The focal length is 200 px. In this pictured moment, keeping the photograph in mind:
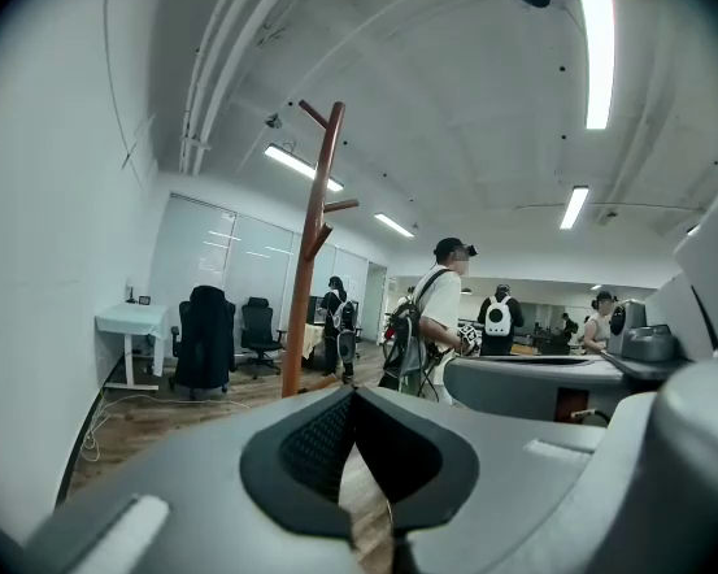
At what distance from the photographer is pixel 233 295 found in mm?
2619

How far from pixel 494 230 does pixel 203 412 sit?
5.536 m

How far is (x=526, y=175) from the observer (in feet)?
7.833

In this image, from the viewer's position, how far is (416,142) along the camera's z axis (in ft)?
7.983

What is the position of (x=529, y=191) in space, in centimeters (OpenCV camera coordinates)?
(308.3, -174.5, 270.3)

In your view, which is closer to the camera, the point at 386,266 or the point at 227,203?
the point at 227,203

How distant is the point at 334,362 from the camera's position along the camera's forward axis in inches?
109.29

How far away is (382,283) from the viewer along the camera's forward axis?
532.4cm

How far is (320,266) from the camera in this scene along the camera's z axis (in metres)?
3.791

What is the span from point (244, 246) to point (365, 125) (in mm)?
2484

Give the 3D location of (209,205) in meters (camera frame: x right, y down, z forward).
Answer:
(-2.119, -1.167, 2.280)

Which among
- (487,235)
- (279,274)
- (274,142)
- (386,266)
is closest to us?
(274,142)

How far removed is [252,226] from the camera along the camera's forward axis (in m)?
2.785

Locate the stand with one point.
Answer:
[314,249]

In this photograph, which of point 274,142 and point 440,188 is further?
point 440,188

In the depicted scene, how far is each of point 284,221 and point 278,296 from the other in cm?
130.4

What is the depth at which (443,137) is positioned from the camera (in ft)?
7.289

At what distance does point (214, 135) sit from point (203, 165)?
1.499 ft
